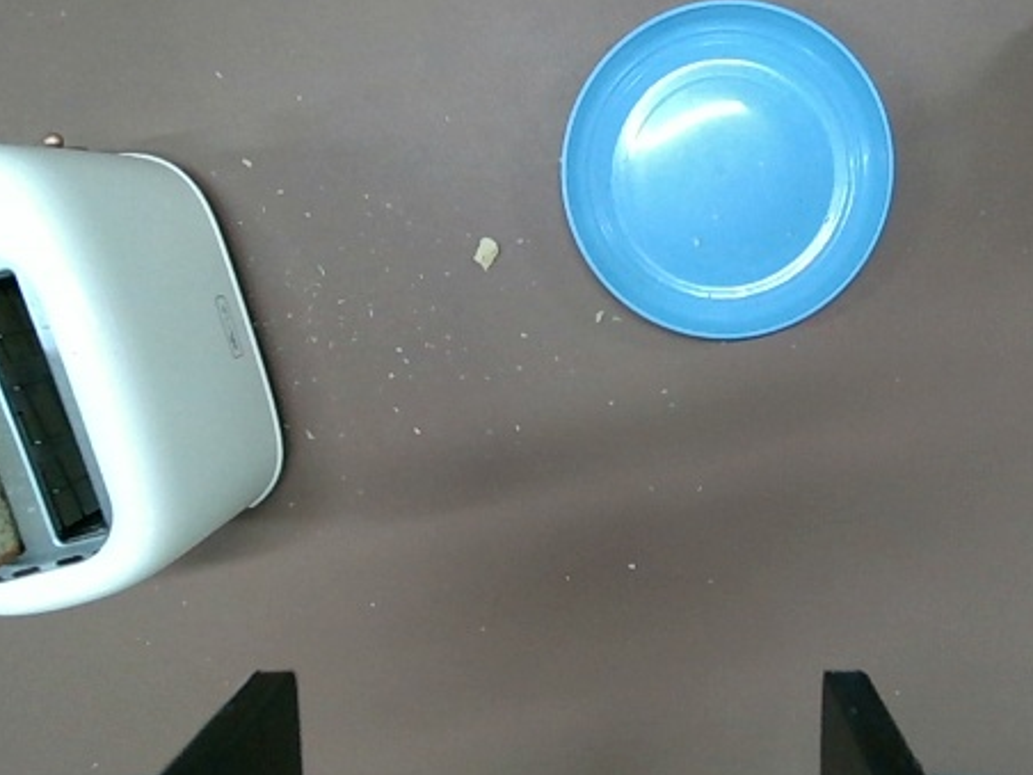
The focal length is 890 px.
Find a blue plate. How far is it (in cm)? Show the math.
Location: (727, 152)
Opposite edges: (727, 1), (727, 337)
Apparent size = 337 - 1 = 336 px
True size: about 19.9 cm
Depth = focal length * true size / apparent size = 890 * 19.9 / 336 = 52.7 cm
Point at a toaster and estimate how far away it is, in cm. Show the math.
Location: (71, 270)
Opposite edges: (22, 148), (130, 585)
Apparent size = sqrt((130 - 22)^2 + (585 - 148)^2) = 450 px
True size: about 21.1 cm
Depth = focal length * true size / apparent size = 890 * 21.1 / 450 = 41.7 cm
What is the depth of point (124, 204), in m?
0.449
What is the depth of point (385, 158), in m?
0.547
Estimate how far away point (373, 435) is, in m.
0.573
